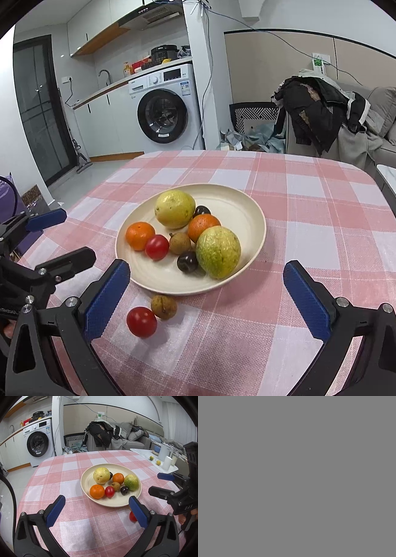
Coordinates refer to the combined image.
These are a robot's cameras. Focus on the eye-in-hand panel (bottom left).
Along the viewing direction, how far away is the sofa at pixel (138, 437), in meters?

1.400 m.

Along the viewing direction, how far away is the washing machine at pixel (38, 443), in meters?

1.084 m.

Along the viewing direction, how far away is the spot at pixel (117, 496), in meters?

0.210 m.

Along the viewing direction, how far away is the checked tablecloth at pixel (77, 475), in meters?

0.292 m.

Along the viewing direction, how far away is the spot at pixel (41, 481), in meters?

0.251 m.

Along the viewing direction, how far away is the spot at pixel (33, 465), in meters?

1.128 m.

